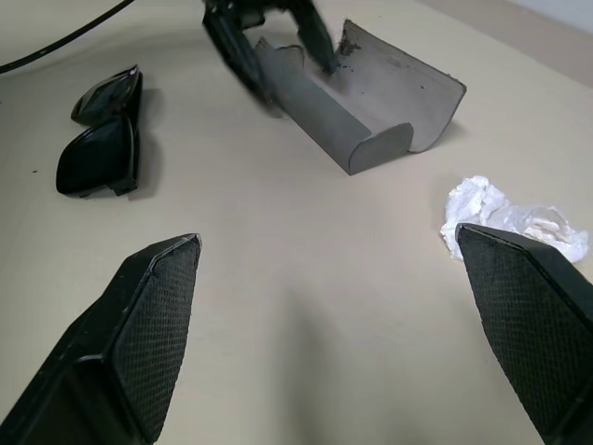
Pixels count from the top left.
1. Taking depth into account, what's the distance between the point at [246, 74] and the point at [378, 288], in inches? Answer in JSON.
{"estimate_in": 7.1}
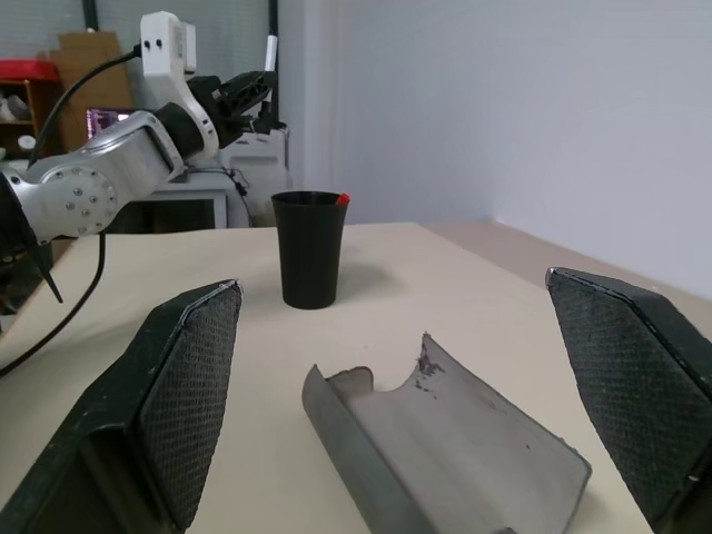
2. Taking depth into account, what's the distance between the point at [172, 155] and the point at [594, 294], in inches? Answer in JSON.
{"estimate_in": 14.4}
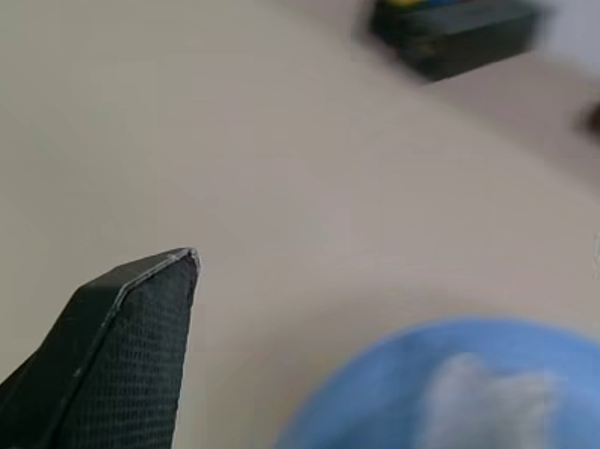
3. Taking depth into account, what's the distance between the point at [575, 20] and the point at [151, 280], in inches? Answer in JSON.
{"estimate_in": 21.3}
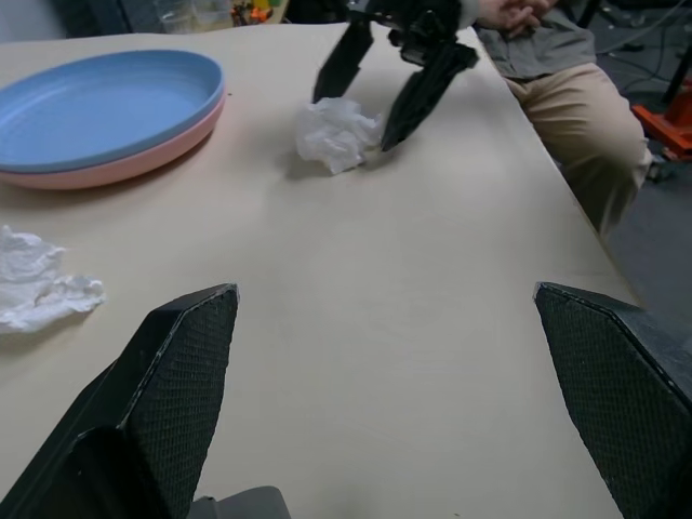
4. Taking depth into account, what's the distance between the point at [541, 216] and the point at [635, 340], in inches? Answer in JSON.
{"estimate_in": 7.9}
